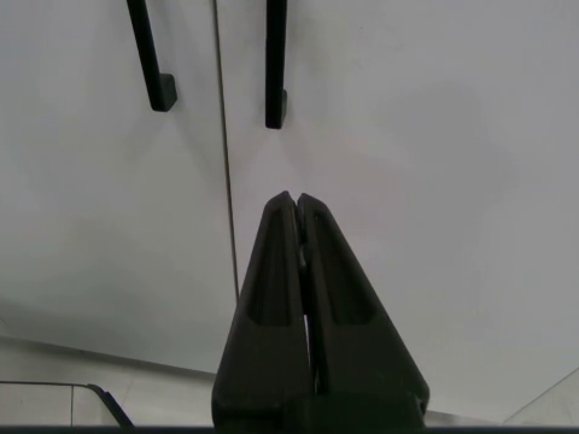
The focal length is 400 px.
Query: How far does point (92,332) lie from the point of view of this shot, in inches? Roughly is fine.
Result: I'd say 23 inches.
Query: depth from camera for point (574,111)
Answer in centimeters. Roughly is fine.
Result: Roughly 25 centimeters.
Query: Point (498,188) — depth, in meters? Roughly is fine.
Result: About 0.30 meters.
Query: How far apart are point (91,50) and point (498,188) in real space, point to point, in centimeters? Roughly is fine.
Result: I get 31 centimeters.
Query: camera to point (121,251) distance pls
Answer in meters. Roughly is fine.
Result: The camera is 0.41 meters from point (121,251).
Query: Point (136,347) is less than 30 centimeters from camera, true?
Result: no
